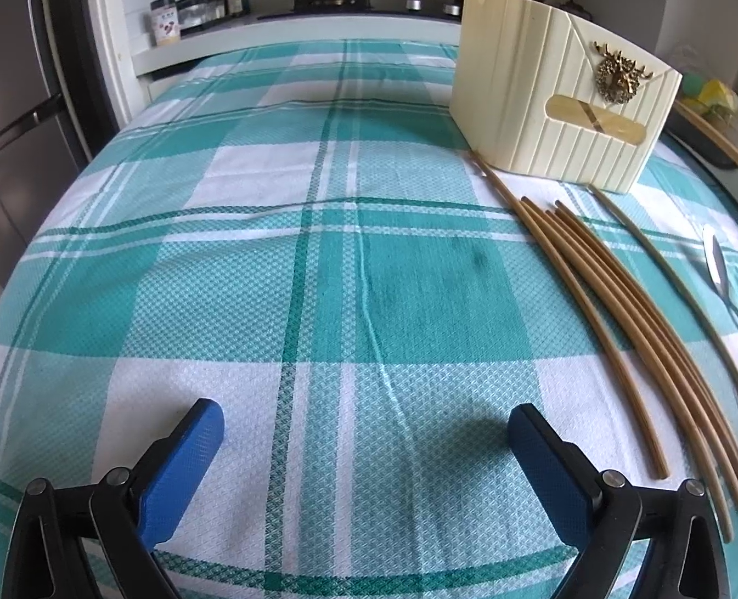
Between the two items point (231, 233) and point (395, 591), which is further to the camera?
point (231, 233)

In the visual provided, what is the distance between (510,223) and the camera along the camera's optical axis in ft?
0.586

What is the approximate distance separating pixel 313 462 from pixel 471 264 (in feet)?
0.369

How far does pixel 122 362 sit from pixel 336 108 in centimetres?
26.3

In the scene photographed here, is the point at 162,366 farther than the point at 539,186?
No

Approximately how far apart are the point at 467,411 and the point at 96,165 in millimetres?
361

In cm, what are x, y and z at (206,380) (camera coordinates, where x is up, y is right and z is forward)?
(-3.1, -6.2, 11.5)

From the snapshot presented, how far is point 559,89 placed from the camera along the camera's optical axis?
0.158 metres

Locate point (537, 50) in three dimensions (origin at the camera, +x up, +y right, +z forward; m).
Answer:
(0.147, 0.099, 0.140)

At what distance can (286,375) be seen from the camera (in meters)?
0.119

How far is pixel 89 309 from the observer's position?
0.132 metres

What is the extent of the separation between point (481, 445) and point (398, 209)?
125 mm

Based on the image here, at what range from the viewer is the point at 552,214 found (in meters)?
0.180

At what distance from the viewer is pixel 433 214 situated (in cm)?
17.8

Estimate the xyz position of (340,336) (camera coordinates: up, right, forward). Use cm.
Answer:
(-1.4, -1.1, 13.0)

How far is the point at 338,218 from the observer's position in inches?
6.82

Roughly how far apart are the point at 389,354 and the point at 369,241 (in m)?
0.062

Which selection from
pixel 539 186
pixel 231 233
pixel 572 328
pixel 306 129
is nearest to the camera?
pixel 572 328

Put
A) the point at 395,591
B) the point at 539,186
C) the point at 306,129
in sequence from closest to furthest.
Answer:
the point at 395,591
the point at 539,186
the point at 306,129

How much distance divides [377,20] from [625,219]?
21.83 inches

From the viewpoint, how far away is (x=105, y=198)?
0.629 ft

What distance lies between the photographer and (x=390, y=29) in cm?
47.8
